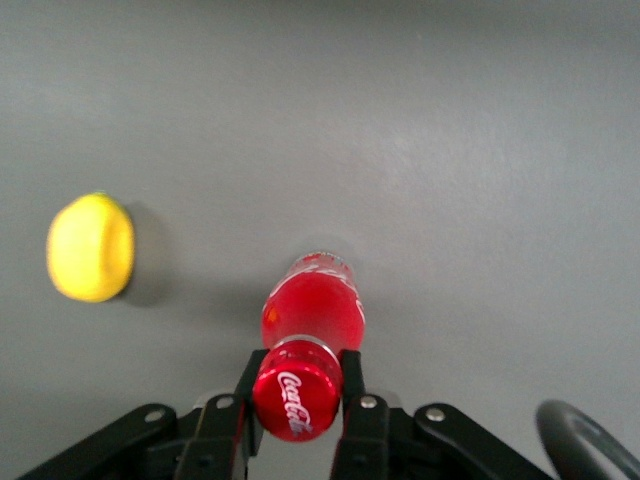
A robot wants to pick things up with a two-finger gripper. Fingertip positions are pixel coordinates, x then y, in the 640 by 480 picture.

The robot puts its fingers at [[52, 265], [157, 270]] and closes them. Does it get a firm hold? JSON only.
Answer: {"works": true}

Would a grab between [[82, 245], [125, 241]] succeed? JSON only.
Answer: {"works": false, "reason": "too_narrow"}

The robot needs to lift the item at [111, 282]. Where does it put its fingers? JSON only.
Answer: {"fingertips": [[56, 208], [154, 208]]}

